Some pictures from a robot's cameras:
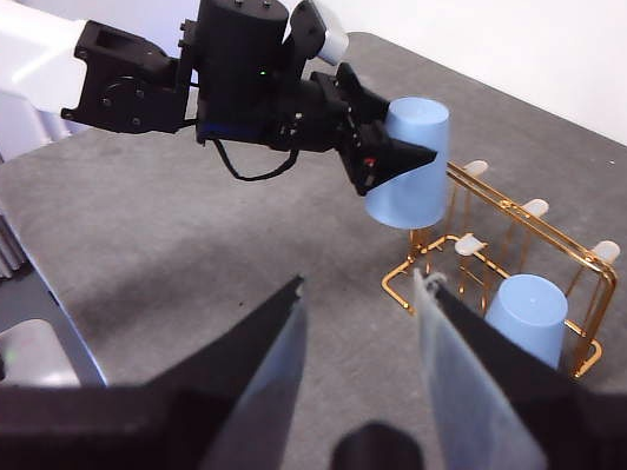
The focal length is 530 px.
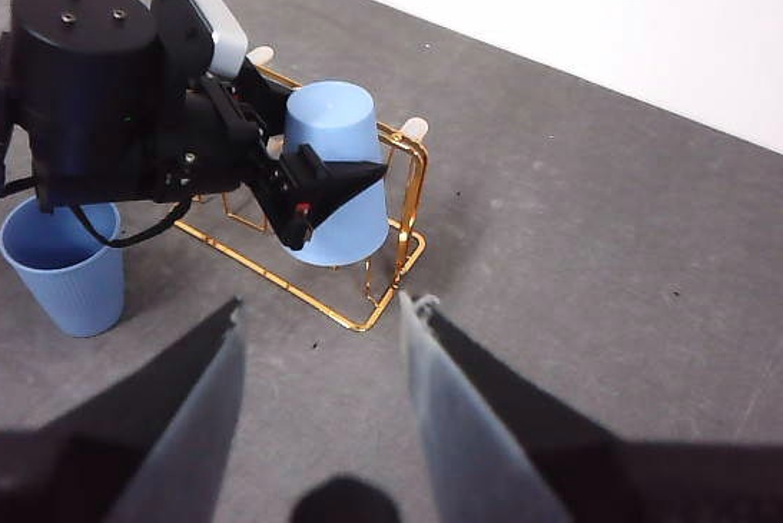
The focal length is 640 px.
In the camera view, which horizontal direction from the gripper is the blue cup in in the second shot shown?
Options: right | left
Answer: left
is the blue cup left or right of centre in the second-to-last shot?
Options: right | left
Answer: right
